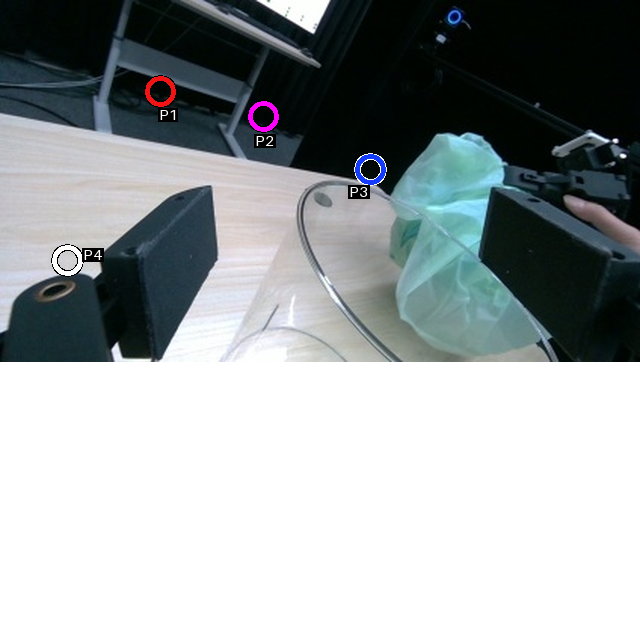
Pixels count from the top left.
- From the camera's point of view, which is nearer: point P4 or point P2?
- Point P4.
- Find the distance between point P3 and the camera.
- Approx. 1.78 m.
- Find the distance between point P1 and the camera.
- Approx. 2.21 m.
